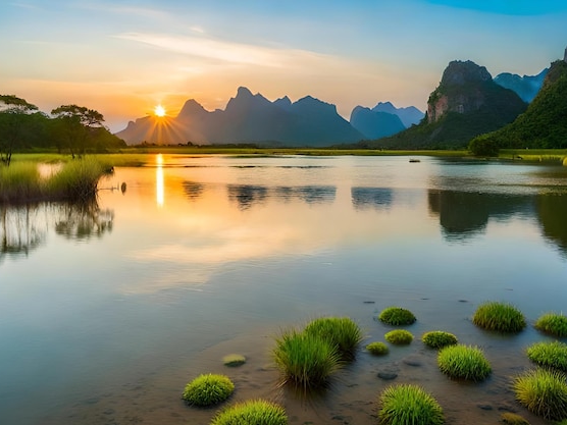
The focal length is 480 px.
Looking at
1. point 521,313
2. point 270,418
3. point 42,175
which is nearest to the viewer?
point 270,418

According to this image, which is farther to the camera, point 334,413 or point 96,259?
point 96,259

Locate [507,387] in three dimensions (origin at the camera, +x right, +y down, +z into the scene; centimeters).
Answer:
(453, 355, 966)

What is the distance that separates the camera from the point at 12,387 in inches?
396

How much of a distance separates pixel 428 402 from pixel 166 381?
5.31m

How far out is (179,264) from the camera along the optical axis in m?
20.9

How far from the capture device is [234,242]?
25546 millimetres

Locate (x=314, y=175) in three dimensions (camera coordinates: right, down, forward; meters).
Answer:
(4.98, -5.86, 76.85)

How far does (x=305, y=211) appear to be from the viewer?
37285mm

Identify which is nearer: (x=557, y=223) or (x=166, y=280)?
(x=166, y=280)

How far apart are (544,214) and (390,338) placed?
28.2 m

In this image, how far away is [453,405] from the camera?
29.7 feet

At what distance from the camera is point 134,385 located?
10.0m

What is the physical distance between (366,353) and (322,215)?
79.4ft

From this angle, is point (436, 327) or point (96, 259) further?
point (96, 259)

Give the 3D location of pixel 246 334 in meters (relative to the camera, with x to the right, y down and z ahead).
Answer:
(-0.99, 3.25, 12.81)

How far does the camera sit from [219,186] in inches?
2310

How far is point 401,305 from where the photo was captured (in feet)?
50.0

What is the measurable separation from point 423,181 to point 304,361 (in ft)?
188

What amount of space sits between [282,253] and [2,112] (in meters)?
47.2

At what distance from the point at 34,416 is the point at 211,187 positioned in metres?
49.1

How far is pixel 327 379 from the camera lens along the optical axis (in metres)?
10.1

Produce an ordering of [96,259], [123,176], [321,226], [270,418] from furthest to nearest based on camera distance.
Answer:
[123,176]
[321,226]
[96,259]
[270,418]
